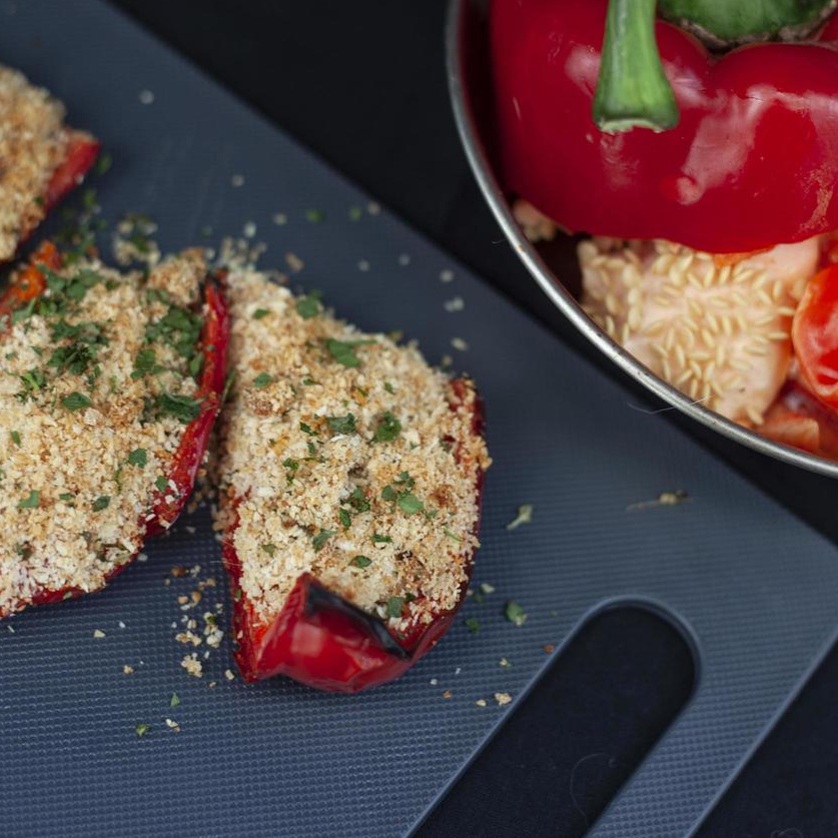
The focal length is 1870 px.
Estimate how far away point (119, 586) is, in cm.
37.2
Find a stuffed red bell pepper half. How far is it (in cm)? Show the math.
Location: (341, 494)
Endpoints: (312, 297), (362, 685)
Size in pixels = √((362 − 312)² + (685 − 297)²) = 391 px
Real size ≈ 7.6 cm
Depth = focal length × real size / size in pixels = 1870 × 7.6 / 391 = 36.3 cm
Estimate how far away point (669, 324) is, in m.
0.376
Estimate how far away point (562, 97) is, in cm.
34.9
